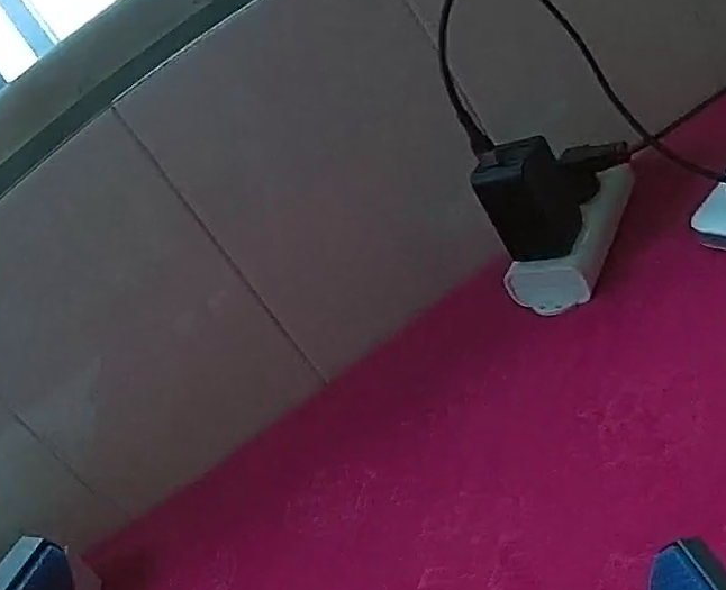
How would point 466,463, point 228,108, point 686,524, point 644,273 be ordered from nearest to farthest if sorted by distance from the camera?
point 686,524 → point 466,463 → point 644,273 → point 228,108

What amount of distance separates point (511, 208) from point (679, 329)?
117 millimetres

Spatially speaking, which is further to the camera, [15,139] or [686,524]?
[15,139]

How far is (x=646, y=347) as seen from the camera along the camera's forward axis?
34.2 cm

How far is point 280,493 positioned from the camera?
1.401ft

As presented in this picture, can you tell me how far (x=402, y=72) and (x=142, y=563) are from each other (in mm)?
383

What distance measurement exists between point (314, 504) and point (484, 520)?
12.1 centimetres

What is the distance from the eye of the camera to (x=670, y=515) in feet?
0.844

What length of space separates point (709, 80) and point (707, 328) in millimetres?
279

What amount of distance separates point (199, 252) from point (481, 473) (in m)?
0.234

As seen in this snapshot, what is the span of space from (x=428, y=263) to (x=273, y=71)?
6.80 inches

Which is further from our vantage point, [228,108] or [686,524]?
[228,108]

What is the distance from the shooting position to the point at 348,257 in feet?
1.568

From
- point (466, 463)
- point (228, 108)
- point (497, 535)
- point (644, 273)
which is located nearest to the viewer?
point (497, 535)

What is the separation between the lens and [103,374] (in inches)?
18.17

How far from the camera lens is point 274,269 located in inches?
18.46

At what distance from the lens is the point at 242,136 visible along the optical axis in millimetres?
436

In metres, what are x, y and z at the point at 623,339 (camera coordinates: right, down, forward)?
(0.142, 0.023, 0.358)

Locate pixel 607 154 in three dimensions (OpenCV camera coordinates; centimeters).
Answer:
(15.3, -8.9, 41.0)

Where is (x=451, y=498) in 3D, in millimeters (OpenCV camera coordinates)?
(45, 104, 342)

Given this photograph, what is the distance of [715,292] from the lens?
341mm

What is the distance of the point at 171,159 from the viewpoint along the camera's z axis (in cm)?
42.9
